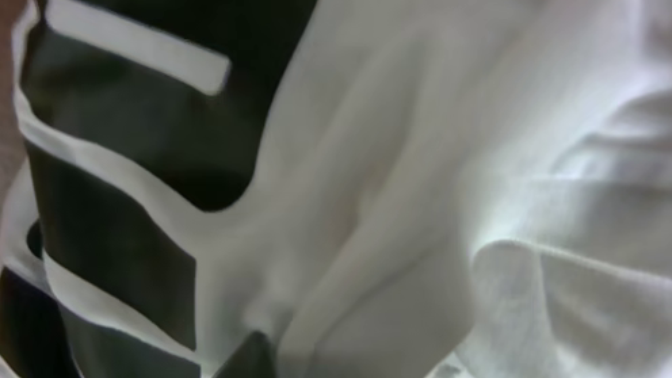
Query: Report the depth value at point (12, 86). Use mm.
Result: Roughly 145 mm.
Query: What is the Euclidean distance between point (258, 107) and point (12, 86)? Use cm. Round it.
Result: roughly 9 cm
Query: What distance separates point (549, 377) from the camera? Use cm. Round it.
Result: About 14 cm.
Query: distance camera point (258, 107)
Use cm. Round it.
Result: 13 cm or so.
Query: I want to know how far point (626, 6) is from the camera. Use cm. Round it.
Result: Close to 12 cm.
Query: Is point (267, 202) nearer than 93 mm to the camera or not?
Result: No.
